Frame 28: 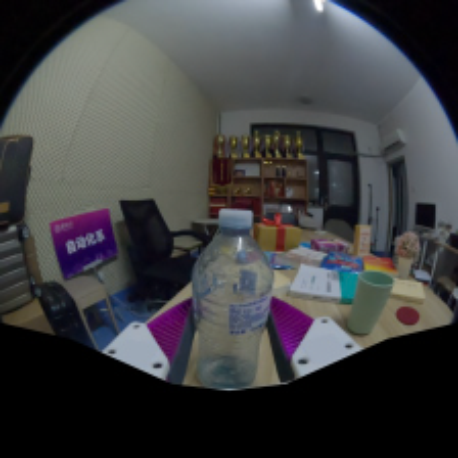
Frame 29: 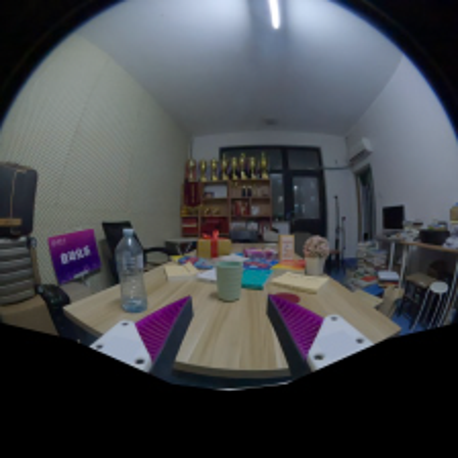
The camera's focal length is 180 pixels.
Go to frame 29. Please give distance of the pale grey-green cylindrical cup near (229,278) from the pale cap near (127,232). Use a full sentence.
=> distance from the pale grey-green cylindrical cup near (229,278) to the pale cap near (127,232) is roughly 30 centimetres
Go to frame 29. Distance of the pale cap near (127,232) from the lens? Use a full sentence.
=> The camera's distance to the pale cap near (127,232) comes out to 39 centimetres.
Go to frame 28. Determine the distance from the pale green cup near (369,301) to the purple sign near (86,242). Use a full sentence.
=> The vector from the pale green cup near (369,301) to the purple sign near (86,242) has a length of 155 centimetres.
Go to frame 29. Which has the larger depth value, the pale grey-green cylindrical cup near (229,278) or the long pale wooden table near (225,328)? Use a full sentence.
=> Of the two, the pale grey-green cylindrical cup near (229,278) and the long pale wooden table near (225,328), the farther is the pale grey-green cylindrical cup.
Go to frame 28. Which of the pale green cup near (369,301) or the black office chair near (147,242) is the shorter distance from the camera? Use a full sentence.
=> Between the pale green cup near (369,301) and the black office chair near (147,242), the one more in the foreground is the pale green cup.
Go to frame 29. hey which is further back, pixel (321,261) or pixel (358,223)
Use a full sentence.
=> Comparing how far pixel (321,261) and pixel (358,223) are from the camera, the farther is pixel (358,223).
